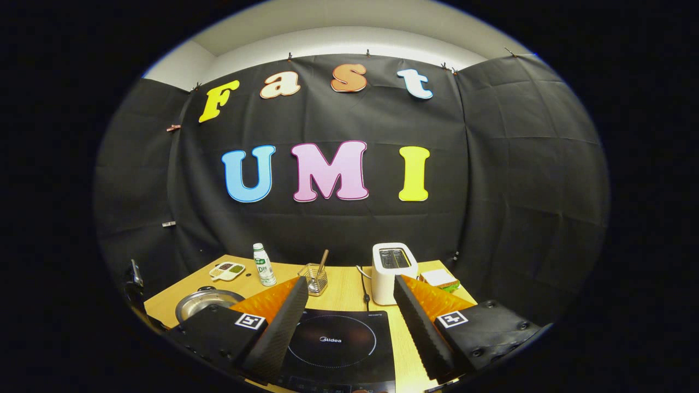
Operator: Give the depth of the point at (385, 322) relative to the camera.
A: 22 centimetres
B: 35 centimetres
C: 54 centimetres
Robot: B: 35 centimetres
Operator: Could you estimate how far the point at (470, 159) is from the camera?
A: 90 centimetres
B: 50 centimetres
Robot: A: 90 centimetres
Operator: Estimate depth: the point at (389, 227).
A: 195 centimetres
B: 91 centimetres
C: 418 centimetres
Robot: B: 91 centimetres
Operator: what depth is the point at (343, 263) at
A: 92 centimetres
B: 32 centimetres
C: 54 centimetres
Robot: A: 92 centimetres
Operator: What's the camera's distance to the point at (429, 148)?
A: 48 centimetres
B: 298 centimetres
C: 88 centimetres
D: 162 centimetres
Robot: C: 88 centimetres
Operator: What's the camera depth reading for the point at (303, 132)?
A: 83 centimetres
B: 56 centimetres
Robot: A: 83 centimetres
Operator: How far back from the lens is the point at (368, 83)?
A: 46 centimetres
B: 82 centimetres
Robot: B: 82 centimetres
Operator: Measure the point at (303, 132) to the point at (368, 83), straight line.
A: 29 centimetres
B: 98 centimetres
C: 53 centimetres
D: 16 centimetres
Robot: C: 53 centimetres
